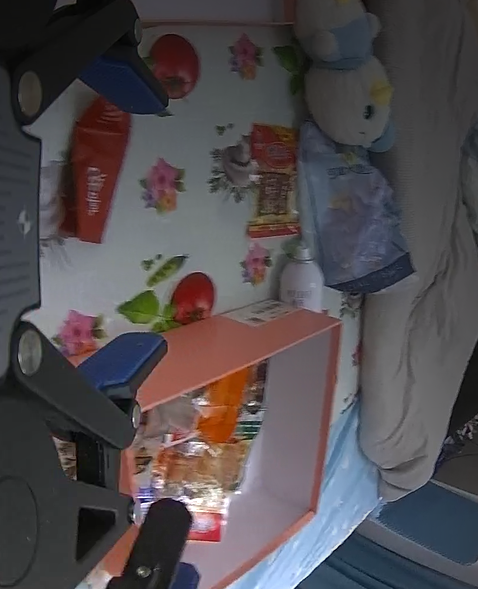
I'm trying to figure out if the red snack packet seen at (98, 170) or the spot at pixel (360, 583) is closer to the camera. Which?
the red snack packet seen at (98, 170)
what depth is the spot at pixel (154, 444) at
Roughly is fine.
473 mm
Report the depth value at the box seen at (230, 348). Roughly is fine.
436 mm
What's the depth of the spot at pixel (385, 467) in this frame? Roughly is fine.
979 mm
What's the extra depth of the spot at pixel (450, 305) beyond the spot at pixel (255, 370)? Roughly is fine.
331 mm
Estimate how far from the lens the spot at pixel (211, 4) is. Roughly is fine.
395 mm
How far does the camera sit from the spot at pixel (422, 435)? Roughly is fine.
931 mm
